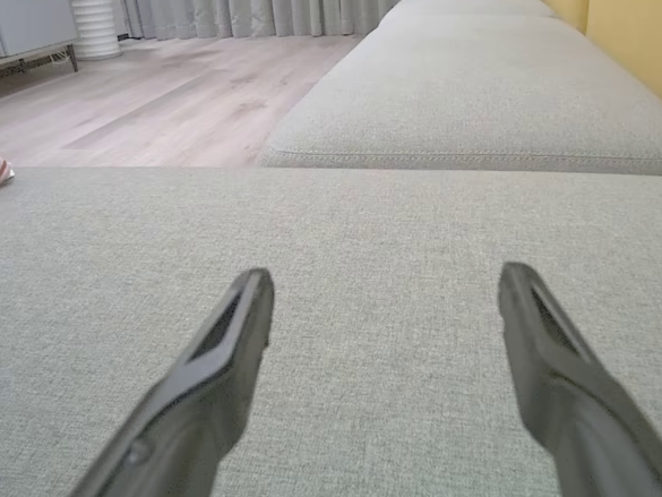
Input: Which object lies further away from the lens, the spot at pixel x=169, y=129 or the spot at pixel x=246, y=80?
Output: The spot at pixel x=246, y=80.
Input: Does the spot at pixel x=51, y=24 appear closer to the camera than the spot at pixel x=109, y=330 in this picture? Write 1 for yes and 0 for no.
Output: 0
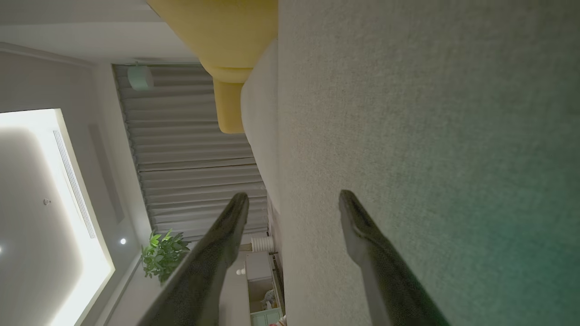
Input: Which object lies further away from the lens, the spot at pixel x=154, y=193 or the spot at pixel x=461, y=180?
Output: The spot at pixel x=154, y=193.
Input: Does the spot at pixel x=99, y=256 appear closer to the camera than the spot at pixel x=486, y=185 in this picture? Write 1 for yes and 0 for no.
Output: 0
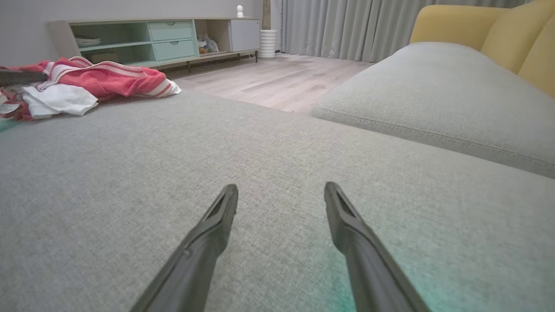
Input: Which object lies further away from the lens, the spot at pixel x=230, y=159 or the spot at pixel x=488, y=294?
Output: The spot at pixel x=230, y=159.
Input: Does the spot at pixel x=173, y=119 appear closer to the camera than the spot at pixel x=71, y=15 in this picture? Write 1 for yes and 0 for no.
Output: 1
